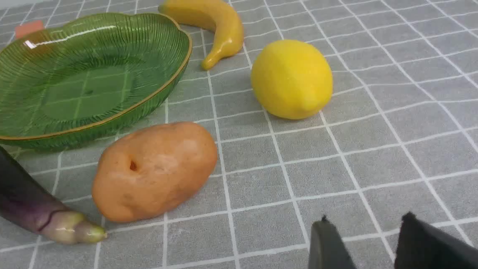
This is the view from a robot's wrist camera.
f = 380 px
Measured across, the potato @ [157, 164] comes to 61 mm.
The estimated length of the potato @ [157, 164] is 91 mm.
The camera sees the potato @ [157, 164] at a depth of 248 mm.
